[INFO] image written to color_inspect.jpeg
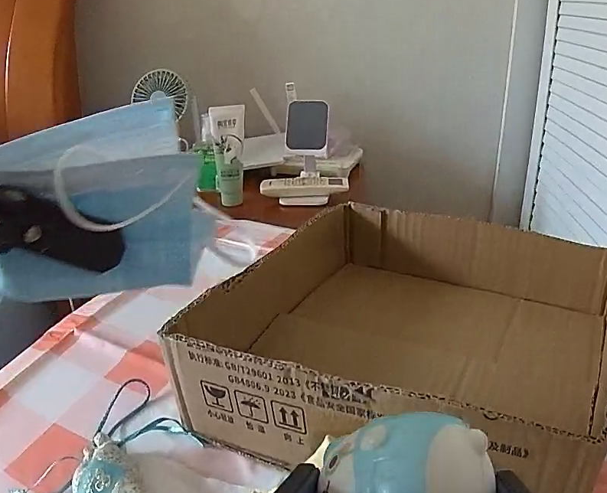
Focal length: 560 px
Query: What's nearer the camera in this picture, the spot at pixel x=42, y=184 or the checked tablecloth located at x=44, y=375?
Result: The spot at pixel x=42, y=184
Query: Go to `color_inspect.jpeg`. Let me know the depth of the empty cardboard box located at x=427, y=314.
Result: ~0.451 metres
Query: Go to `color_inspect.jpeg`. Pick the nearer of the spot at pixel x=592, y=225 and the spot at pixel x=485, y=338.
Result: The spot at pixel x=485, y=338
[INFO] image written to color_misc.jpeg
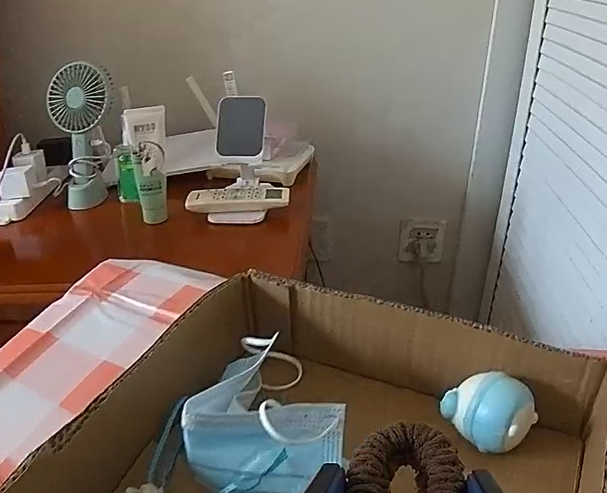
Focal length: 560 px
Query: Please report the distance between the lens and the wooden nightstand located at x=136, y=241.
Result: ~0.716 metres
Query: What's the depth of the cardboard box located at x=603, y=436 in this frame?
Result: ~0.254 metres
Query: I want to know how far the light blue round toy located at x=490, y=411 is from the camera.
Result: ~0.293 metres
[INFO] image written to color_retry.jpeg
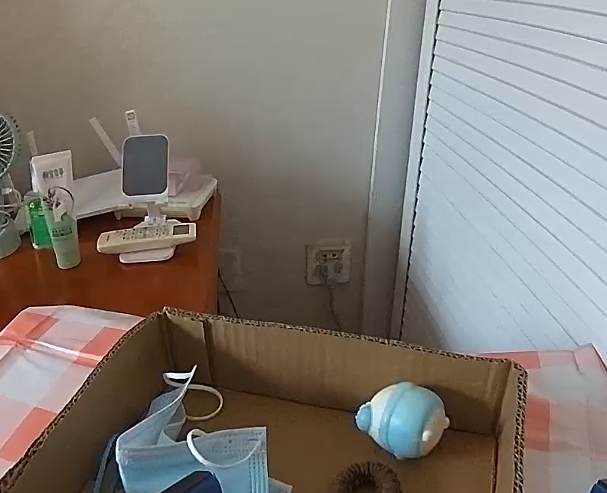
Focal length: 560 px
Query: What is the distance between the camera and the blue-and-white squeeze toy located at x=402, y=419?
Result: ~0.322 metres
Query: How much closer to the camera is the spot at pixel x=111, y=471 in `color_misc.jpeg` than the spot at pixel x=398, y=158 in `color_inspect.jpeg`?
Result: 0.846 metres
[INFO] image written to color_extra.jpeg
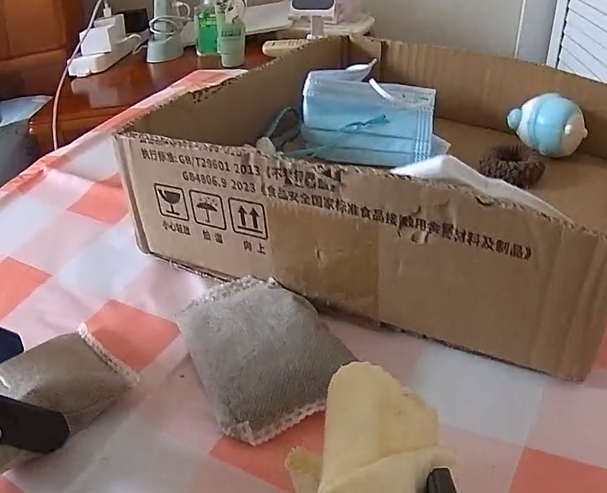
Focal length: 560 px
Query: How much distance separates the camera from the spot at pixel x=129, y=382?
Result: ~0.242 metres
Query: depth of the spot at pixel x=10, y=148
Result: ~0.746 metres
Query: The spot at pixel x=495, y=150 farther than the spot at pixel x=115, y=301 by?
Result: ~0.061 metres
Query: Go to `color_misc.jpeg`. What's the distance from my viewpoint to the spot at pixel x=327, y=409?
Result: ~0.287 metres
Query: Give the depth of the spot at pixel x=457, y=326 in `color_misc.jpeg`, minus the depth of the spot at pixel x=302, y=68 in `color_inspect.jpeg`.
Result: -0.743 metres
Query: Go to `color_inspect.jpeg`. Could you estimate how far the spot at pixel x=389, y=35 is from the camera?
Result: ~1.034 metres
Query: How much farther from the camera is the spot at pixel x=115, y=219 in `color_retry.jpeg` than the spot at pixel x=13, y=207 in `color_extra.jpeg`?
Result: 0.455 metres
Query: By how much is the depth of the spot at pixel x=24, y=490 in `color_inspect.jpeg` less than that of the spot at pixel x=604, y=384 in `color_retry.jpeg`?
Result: 0.095 metres
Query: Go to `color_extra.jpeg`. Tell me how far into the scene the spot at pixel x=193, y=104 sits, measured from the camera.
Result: ~0.337 metres
